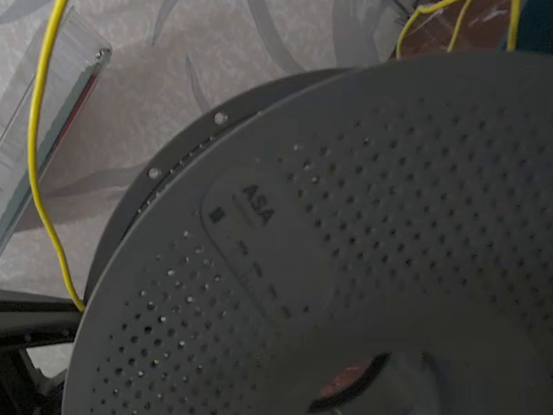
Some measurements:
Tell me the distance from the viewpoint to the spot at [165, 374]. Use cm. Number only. 12.4
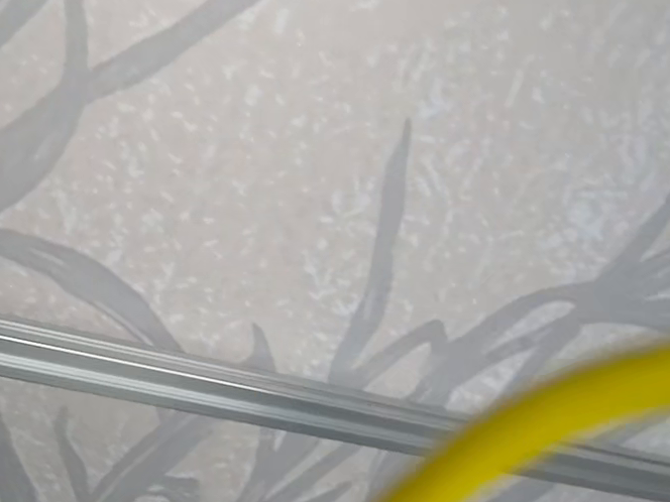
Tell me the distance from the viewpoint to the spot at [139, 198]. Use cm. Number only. 45.3
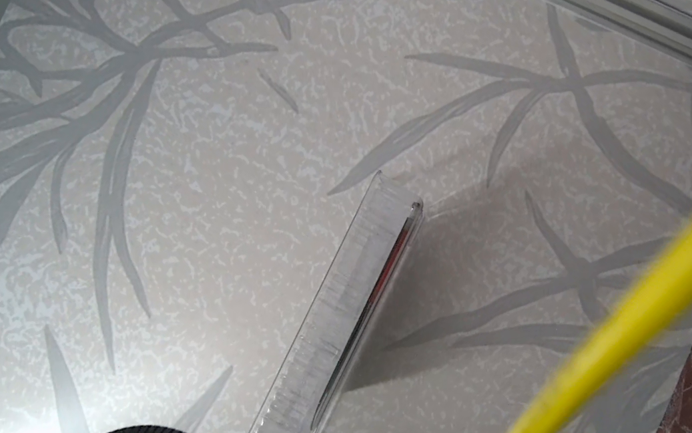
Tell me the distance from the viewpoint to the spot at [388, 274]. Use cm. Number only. 44.4
